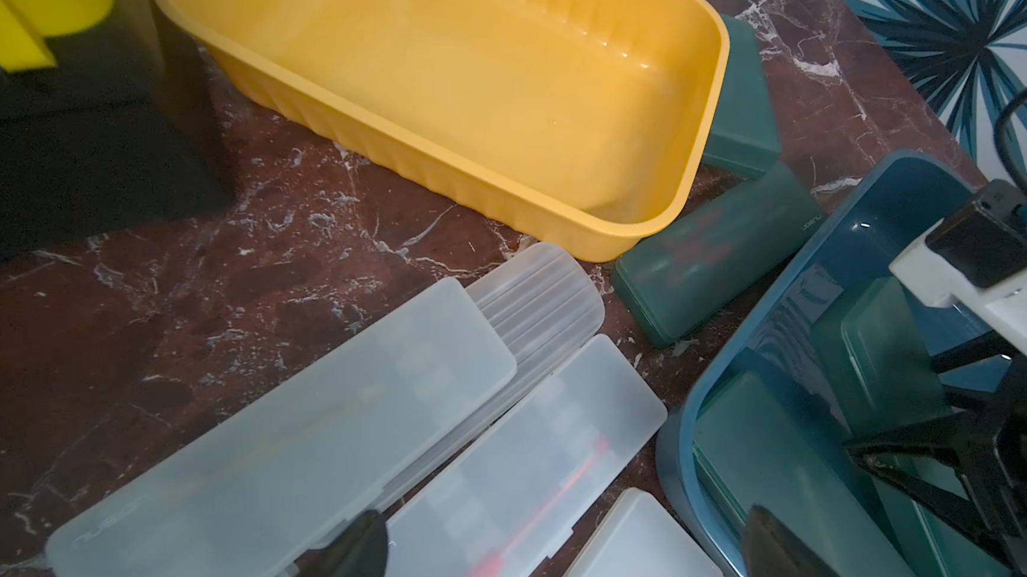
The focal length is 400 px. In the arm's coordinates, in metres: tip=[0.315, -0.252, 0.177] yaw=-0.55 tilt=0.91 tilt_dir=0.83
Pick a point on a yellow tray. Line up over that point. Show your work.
Yellow tray: pixel (514, 71)
Spot straight below the gripper: (502, 502)
Error right in the image ≈ -0.008 m (as if seen from straight overhead; perspective puts the point's pixel right of the landing spot)
Error up in the image ≈ 0.326 m
Image right, in the arm's axes = (cos(yaw), sin(yaw)) = (cos(-0.55), sin(-0.55)) = (0.853, -0.523)
Image up, in the arm's axes = (-sin(yaw), cos(yaw)) = (0.523, 0.853)
Move = error right * image right + error up * image up = -0.008 * (0.853, -0.523) + 0.326 * (0.523, 0.853) = (0.164, 0.282) m
Target = tip + move = (0.315, -0.252) + (0.164, 0.282) = (0.479, 0.030) m
Length of the move = sqrt(0.164^2 + 0.282^2) = 0.326 m
Lined up already (within 0.02 m)? 0.326 >= 0.02, so no
